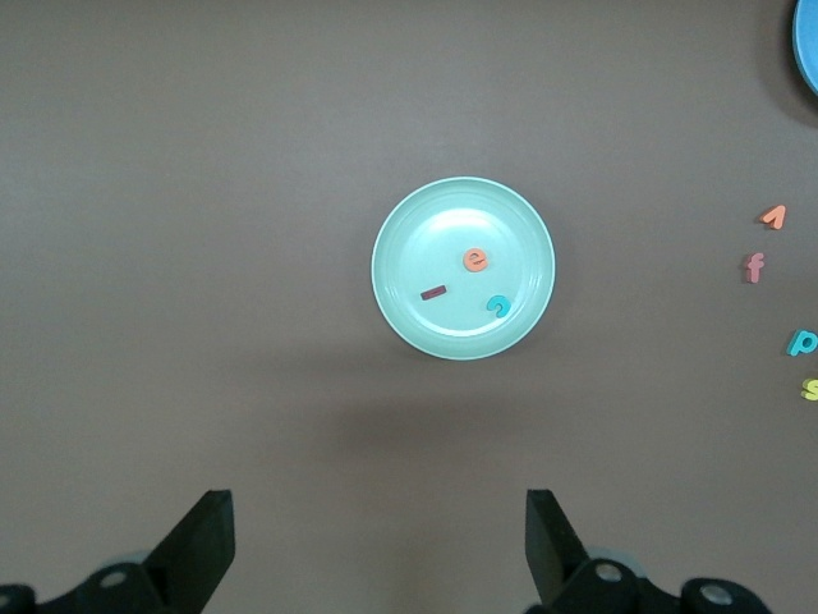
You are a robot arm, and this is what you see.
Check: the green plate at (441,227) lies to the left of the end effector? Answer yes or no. no
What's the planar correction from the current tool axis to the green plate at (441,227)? 4.1 centimetres to the right, then 12.2 centimetres up
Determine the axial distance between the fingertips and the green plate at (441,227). approximately 39.4 centimetres
